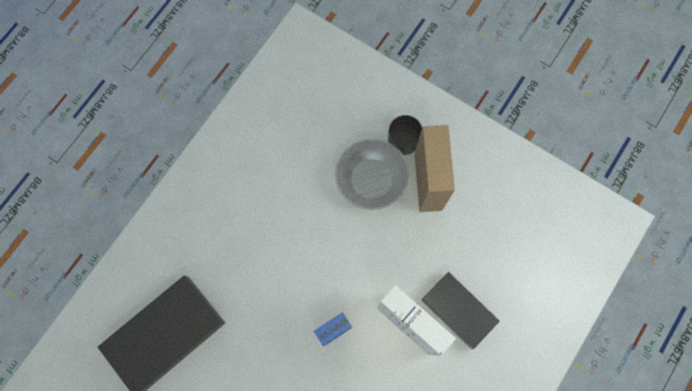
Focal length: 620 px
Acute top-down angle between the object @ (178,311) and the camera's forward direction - 54 degrees
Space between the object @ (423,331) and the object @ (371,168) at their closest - 13.5 cm
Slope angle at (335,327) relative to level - 0 degrees
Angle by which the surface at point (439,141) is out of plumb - 90 degrees
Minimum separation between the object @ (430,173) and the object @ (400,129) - 0.4 cm
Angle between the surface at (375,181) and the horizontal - 0 degrees
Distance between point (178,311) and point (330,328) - 24.4 cm
